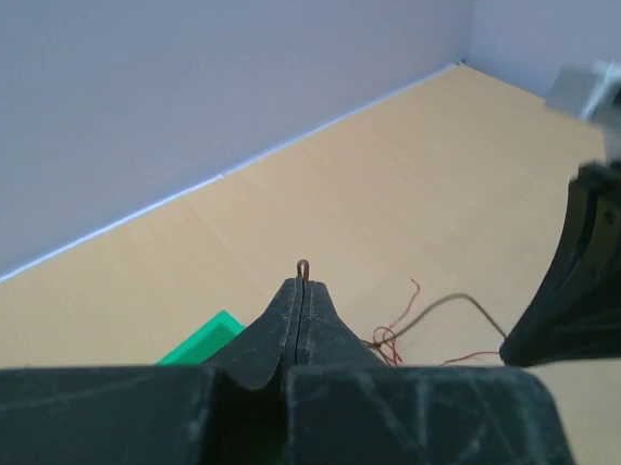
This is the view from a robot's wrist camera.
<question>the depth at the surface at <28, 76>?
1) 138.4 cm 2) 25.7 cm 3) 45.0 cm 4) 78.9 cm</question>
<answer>3)</answer>
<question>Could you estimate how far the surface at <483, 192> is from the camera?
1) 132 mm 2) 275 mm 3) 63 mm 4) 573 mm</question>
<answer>4)</answer>
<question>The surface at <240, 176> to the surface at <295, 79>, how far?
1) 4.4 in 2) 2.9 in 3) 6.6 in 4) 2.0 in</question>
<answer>3)</answer>
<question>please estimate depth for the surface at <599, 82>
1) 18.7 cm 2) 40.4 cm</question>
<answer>1)</answer>
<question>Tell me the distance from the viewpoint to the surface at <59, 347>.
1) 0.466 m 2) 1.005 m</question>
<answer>1)</answer>
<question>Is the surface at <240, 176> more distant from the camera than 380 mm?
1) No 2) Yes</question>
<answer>2)</answer>
